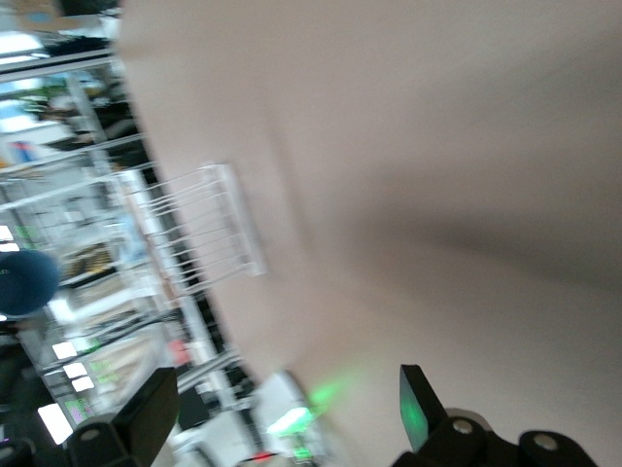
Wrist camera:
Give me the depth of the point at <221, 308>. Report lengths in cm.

141.6 centimetres

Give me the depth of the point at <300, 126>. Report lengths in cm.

44.5 centimetres

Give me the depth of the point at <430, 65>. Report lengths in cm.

26.7 centimetres

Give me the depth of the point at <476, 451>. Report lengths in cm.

9.4 centimetres

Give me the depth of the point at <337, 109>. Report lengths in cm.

37.4 centimetres

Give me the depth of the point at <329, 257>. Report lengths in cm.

50.7 centimetres

